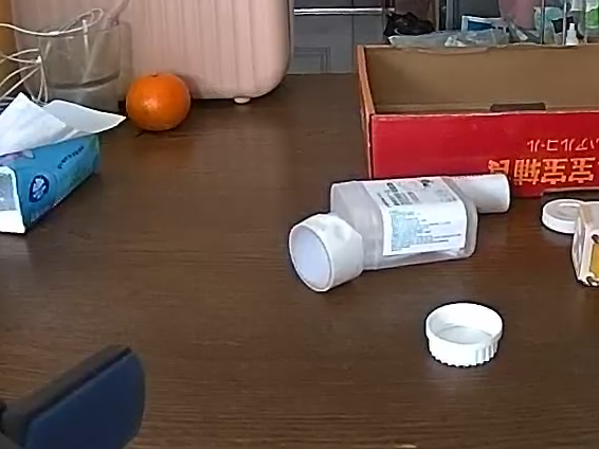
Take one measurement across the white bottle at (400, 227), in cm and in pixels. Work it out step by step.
Actual size ≈ 5.8 cm
Opposite edges: (389, 180), (410, 264)
Apparent size = √((410 − 389)² + (264 − 180)²) = 87 px
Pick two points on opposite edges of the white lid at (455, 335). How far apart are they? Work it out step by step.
Actual size ≈ 4.0 cm
Opposite edges: (427, 335), (501, 335)
Apparent size = 501 − 427 = 74 px
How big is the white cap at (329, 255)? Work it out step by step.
Actual size ≈ 4.4 cm
Opposite edges: (311, 217), (342, 283)
Apparent size = √((342 − 311)² + (283 − 217)²) = 73 px
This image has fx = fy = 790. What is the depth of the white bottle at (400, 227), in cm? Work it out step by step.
Distance from the camera = focal length × actual size ÷ apparent size = 790 × 5.8 ÷ 87 = 52.7 cm
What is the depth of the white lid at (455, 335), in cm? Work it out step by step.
Distance from the camera = focal length × actual size ÷ apparent size = 790 × 4.0 ÷ 74 = 42.7 cm
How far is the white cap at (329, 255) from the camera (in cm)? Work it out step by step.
Distance from the camera = focal length × actual size ÷ apparent size = 790 × 4.4 ÷ 73 = 47.6 cm
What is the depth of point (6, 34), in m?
0.80
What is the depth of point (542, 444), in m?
0.35
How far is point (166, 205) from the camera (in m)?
0.60
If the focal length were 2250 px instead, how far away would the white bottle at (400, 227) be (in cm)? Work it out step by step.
Distance from the camera = focal length × actual size ÷ apparent size = 2250 × 5.8 ÷ 87 = 150.0 cm
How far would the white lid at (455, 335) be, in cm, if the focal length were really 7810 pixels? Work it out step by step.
Distance from the camera = focal length × actual size ÷ apparent size = 7810 × 4.0 ÷ 74 = 422.2 cm
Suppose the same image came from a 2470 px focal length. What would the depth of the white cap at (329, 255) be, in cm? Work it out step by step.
Distance from the camera = focal length × actual size ÷ apparent size = 2470 × 4.4 ÷ 73 = 148.9 cm
